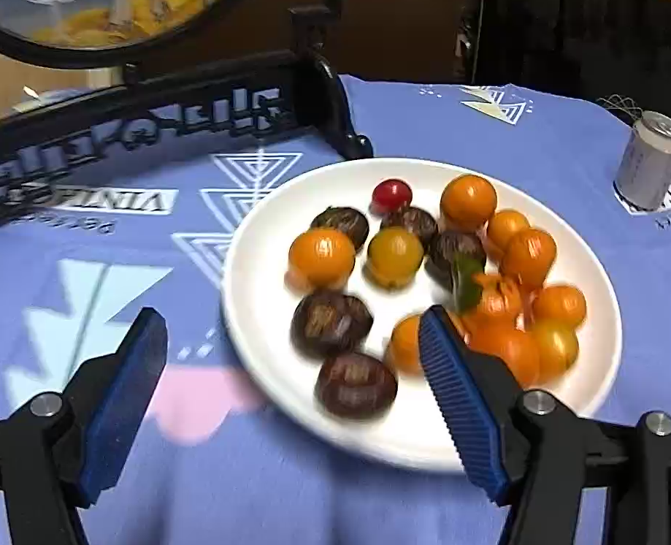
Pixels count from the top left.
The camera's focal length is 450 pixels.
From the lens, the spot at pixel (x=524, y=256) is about 0.266 meters away.
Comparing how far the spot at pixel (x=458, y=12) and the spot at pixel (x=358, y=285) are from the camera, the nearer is the spot at pixel (x=358, y=285).
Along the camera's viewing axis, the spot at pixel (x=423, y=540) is 0.188 meters out.
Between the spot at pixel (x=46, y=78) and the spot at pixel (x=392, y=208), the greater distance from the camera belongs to the spot at pixel (x=46, y=78).
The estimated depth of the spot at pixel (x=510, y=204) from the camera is 0.342 meters.
